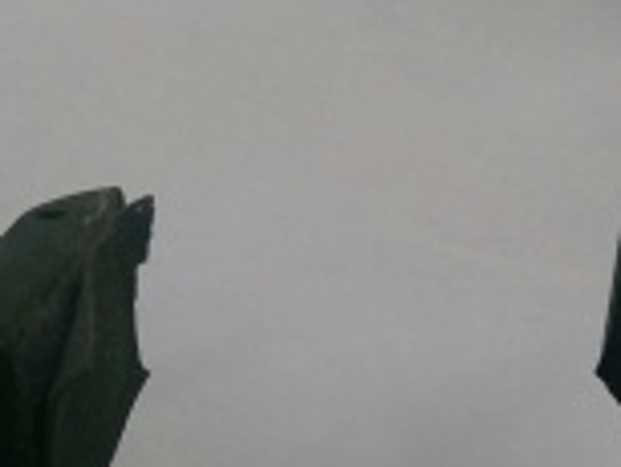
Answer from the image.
* **camera-to-spot at column 501, row 347 distance (millimetres):** 171
* **camera-to-spot at column 334, row 424 distance (millimetres):** 155
* **camera-to-spot at column 342, row 237 distance (millimetres):** 188
* **camera-to-spot at column 54, row 460 distance (millimetres):** 80
